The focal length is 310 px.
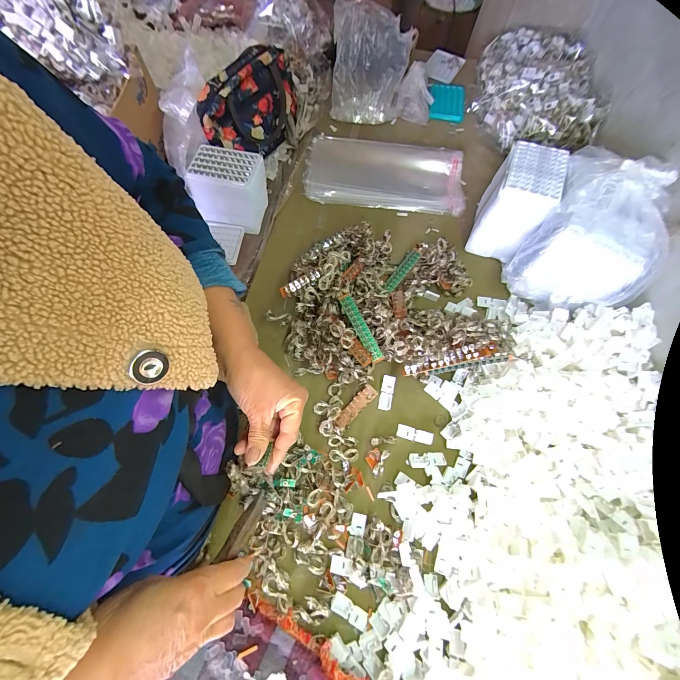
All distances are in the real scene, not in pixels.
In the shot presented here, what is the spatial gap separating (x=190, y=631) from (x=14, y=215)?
30.1cm

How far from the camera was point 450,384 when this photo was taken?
1.681ft

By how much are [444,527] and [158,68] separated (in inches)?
44.97

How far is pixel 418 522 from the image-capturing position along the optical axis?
42.8 centimetres

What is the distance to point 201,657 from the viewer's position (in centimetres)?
36.4

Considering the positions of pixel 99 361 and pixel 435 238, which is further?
pixel 435 238

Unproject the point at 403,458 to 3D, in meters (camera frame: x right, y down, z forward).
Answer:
(0.097, 0.181, 0.468)

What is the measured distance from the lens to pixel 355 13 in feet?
2.097

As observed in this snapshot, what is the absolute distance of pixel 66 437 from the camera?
0.182 m

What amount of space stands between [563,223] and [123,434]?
59.1 centimetres

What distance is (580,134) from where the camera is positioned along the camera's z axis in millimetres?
657

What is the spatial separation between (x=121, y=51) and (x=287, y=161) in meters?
0.342

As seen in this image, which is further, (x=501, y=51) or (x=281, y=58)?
(x=501, y=51)

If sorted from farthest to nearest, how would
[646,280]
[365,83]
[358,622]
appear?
[365,83]
[646,280]
[358,622]

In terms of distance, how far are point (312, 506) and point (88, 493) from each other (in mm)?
292

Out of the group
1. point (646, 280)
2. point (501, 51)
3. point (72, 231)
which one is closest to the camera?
point (72, 231)

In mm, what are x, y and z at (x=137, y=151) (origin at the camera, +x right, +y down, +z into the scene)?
(-190, -177, 288)

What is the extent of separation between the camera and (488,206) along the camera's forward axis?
0.537 meters

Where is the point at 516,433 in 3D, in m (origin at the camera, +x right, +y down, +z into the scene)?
(0.264, 0.140, 0.457)

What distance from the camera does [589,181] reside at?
1.513 ft

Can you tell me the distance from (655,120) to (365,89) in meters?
0.554

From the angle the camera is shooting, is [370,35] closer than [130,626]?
No

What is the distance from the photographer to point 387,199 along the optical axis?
0.660m
